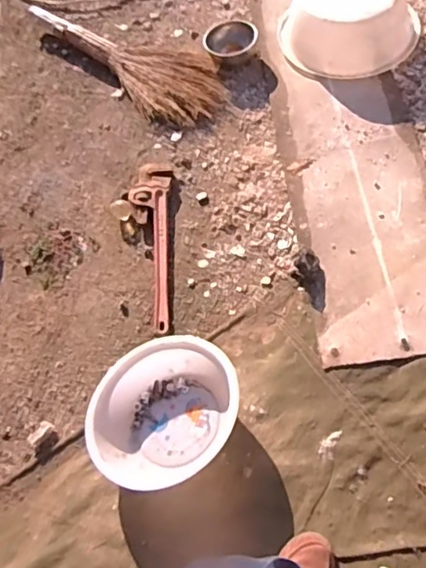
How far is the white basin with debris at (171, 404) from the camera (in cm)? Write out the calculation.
Opposite edges: (164, 336), (164, 489)
True size parallel to the image plane ≈ 26.1 cm
Size in pixels = 489 − 336 = 153 px
Focal length ≈ 550 px
Depth = focal length × true size / size in pixels = 550 × 26.1 / 153 = 93.8 cm
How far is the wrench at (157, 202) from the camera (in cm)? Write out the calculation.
Opposite edges: (159, 163), (156, 334)
True size parallel to the image plane ≈ 35.9 cm
Size in pixels = √((159 − 156)² + (334 − 163)²) = 171 px
Depth = focal length × true size / size in pixels = 550 × 35.9 / 171 = 115.5 cm
